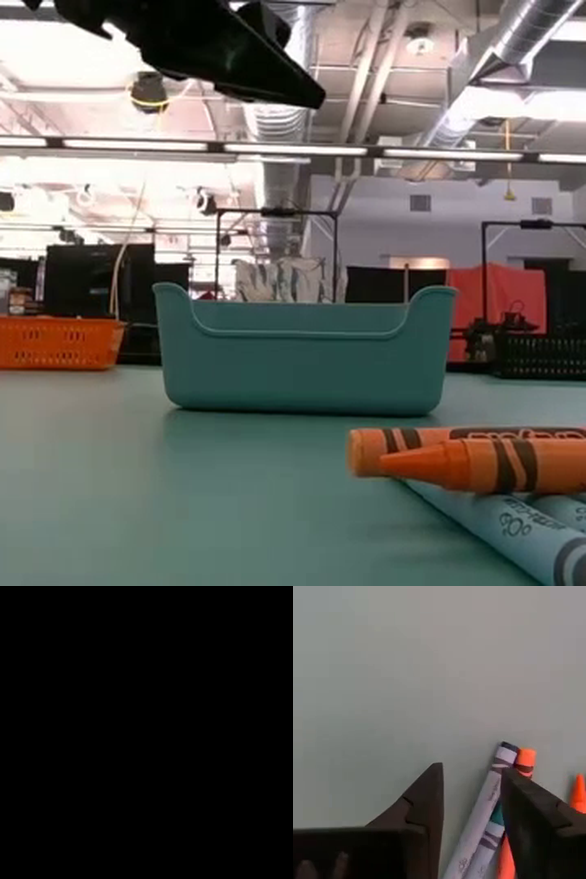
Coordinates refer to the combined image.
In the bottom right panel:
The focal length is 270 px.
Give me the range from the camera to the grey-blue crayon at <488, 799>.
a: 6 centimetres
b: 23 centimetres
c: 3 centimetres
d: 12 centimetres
d: 12 centimetres
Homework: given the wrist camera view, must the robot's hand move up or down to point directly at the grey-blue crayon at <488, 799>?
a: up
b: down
b: down
